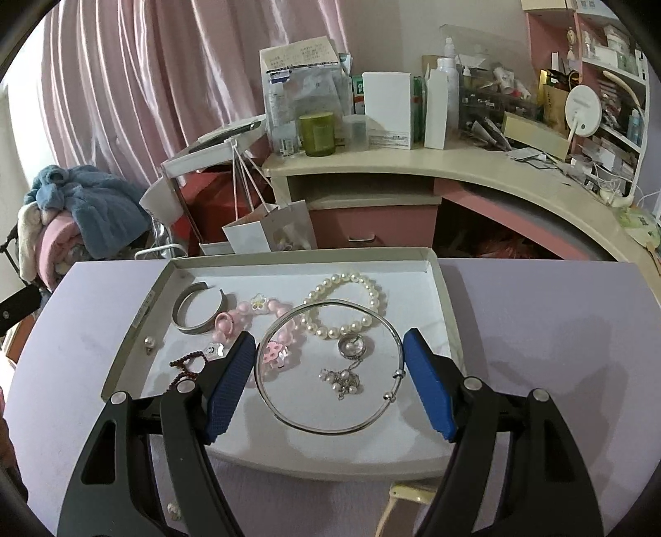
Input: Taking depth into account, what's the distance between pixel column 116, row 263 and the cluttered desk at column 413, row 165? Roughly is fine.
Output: 603 mm
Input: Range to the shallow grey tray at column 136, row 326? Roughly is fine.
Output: 206 mm
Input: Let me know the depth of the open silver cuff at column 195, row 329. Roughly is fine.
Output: 214 mm
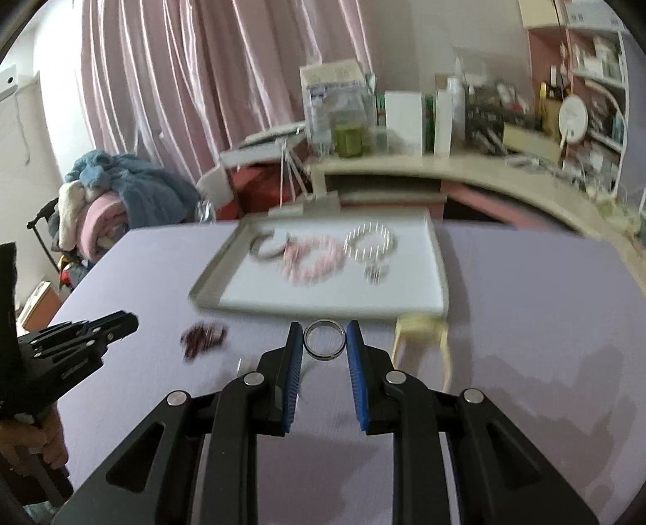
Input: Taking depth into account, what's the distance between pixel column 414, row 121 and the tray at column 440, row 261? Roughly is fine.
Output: 523 mm
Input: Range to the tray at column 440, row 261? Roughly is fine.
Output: 274 mm
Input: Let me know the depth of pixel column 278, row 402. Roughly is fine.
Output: 68 mm
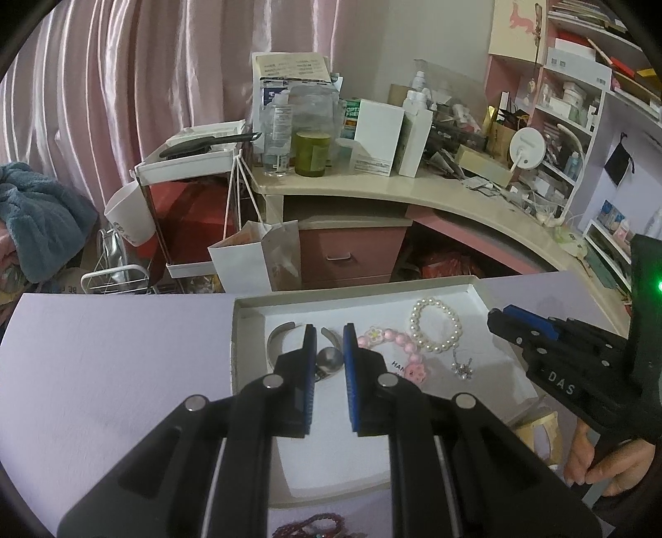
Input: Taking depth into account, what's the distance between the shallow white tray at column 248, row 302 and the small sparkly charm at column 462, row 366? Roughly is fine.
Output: 230 mm
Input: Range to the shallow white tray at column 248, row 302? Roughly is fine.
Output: 239 mm
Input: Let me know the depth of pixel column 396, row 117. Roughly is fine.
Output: 511 mm
